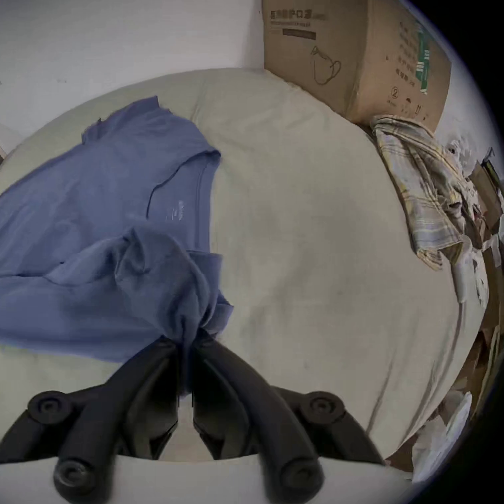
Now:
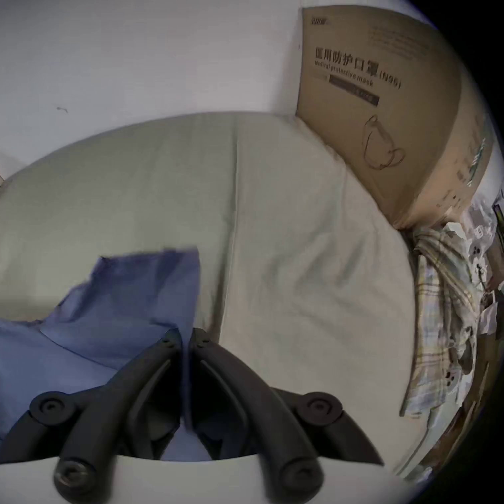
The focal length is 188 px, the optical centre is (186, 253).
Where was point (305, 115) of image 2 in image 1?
[270, 66]
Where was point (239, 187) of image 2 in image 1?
[203, 97]
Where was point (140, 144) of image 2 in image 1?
[129, 94]
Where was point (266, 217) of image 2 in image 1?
[223, 106]
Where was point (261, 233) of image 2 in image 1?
[218, 112]
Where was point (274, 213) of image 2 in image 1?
[229, 104]
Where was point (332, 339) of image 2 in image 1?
[287, 155]
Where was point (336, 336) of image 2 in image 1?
[291, 154]
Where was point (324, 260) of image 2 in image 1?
[271, 120]
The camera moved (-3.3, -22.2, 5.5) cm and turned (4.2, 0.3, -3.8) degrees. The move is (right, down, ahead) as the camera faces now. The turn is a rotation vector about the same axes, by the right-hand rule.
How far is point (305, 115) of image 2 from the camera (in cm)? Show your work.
In image 1: (270, 66)
Lens distortion: too large to triangulate
Depth by eye ≈ 48.6 cm
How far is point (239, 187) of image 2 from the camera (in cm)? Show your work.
In image 1: (203, 97)
Lens distortion: too large to triangulate
Depth by eye ≈ 32.3 cm
